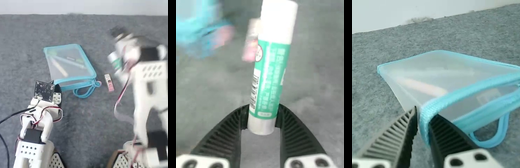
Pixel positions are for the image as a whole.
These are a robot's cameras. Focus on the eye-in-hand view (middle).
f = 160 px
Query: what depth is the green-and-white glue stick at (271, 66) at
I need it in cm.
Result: 9.5 cm
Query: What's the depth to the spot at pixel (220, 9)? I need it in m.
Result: 0.223 m
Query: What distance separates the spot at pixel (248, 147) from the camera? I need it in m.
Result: 0.278 m
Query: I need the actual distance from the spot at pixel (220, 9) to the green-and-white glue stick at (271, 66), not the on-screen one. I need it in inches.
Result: 6.7 in
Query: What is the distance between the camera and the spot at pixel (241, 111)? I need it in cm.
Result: 11.7 cm
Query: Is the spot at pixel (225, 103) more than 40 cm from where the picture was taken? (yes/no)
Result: no
